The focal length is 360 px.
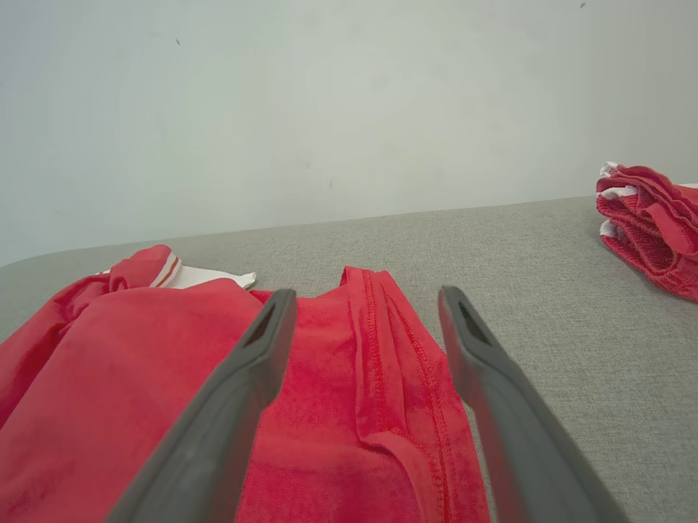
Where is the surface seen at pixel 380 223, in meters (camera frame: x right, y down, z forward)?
(0.038, -0.045, 0.418)

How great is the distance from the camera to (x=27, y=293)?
16.51 inches

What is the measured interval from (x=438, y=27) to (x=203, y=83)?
0.361 metres

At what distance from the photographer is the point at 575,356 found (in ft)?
0.632

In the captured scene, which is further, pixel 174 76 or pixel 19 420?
pixel 174 76

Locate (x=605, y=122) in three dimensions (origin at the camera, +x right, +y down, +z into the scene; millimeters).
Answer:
(372, -204, 489)

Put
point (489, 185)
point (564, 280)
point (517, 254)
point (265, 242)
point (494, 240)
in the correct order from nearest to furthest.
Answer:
point (564, 280) → point (517, 254) → point (494, 240) → point (265, 242) → point (489, 185)

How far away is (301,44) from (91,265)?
0.410 m

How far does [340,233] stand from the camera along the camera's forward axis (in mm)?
409

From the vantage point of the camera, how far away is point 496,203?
571 mm

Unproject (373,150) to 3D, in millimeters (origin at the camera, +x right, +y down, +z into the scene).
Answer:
(40, -177, 576)

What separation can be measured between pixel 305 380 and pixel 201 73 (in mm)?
559

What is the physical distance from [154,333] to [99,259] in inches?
12.63

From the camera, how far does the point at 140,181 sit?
682mm

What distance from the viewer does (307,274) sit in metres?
0.327

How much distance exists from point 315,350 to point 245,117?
50.5cm

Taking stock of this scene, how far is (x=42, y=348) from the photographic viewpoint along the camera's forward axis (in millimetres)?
257

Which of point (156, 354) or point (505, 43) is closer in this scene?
point (156, 354)

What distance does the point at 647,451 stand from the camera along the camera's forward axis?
0.142 metres

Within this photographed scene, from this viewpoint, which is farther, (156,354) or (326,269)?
(326,269)

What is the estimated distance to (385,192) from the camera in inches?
23.71

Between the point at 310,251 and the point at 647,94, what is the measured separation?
518mm

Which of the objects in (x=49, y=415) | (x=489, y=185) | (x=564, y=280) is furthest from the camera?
(x=489, y=185)
